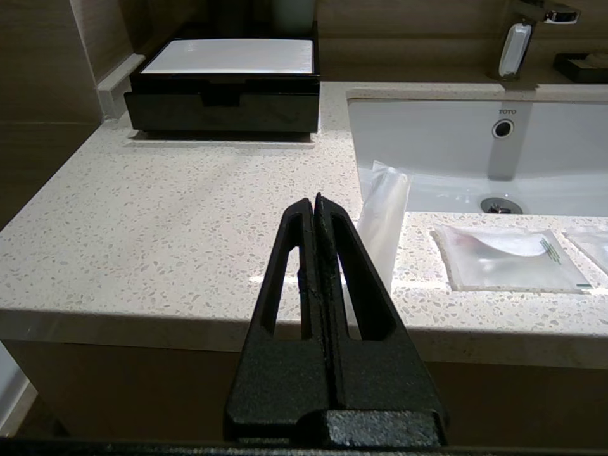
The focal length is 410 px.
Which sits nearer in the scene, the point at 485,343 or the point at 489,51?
the point at 485,343

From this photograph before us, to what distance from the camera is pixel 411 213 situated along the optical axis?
36.7cm

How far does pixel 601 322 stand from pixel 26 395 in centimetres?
59.0

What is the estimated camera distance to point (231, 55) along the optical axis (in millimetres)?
505

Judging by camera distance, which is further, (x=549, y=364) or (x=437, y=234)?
(x=437, y=234)

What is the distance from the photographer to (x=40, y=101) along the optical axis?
495 millimetres

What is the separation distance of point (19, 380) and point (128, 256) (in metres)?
0.318

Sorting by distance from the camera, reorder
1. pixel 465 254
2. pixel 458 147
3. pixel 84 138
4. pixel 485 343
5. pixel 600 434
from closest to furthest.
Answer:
pixel 485 343
pixel 465 254
pixel 600 434
pixel 84 138
pixel 458 147

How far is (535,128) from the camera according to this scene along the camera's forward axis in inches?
24.85

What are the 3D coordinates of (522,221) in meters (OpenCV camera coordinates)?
(0.185, -0.005, 0.360)

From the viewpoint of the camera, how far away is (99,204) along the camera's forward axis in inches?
14.60

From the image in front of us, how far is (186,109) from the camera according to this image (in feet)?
1.464

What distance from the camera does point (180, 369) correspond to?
0.322 m

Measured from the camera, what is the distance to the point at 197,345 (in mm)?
292

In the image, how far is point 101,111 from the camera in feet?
1.651

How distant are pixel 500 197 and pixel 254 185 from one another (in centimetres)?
42.9

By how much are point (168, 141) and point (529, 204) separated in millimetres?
518

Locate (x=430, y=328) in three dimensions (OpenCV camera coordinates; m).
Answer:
(0.083, 0.065, 0.273)

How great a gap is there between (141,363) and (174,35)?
1.521 feet

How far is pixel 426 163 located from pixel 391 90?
13.3 centimetres

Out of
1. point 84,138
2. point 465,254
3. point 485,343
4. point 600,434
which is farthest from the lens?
point 84,138

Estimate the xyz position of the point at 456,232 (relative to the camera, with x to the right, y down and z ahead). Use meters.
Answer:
(0.122, 0.004, 0.336)

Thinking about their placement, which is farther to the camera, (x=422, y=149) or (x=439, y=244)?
(x=422, y=149)
